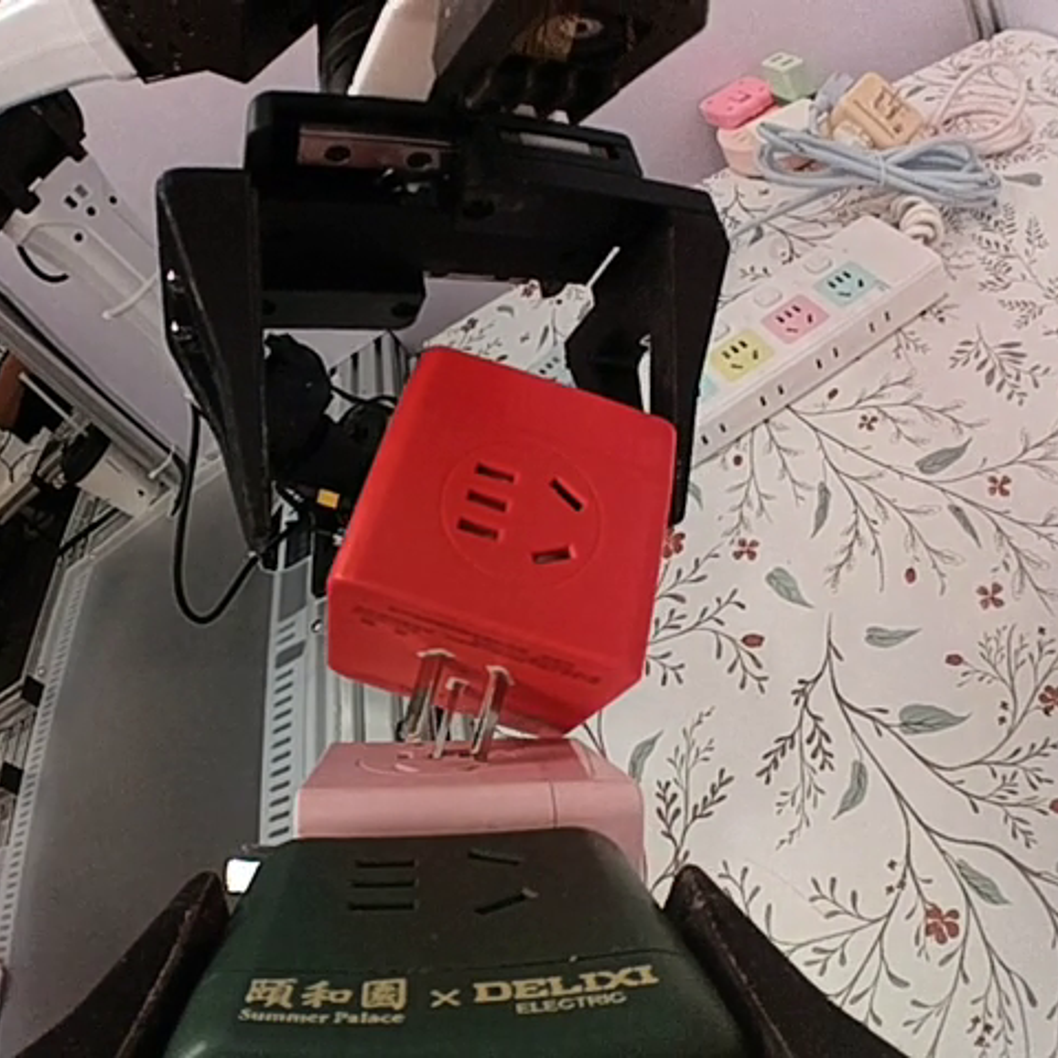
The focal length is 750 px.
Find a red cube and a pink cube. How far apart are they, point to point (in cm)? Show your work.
Red cube: pixel (494, 541), depth ≈ 13.4 cm
Pink cube: pixel (472, 794), depth ≈ 11.6 cm
Difference in the image plane ≈ 4.1 cm
Depth difference = 13.4 - 11.6 = 1.8 cm
Straight-line distance = √(difference in the image plane² + depth difference²) = √(4.1² + 1.8²) = 4.5 cm
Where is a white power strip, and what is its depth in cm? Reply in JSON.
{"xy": [814, 307], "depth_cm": 39.9}
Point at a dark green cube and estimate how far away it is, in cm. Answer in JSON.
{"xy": [461, 970], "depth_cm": 6.5}
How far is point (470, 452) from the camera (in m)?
0.142
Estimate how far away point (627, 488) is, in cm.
14.4
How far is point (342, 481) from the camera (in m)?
0.568
